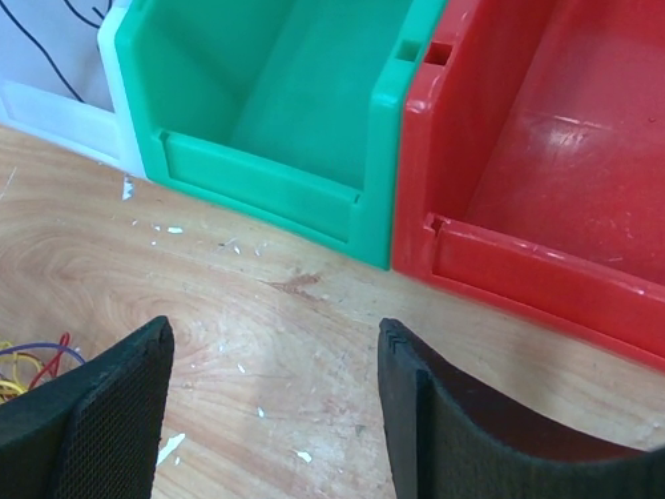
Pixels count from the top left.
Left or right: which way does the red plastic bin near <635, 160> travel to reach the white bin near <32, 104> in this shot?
Left.
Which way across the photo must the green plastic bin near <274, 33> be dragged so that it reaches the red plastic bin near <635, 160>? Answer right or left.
Right.
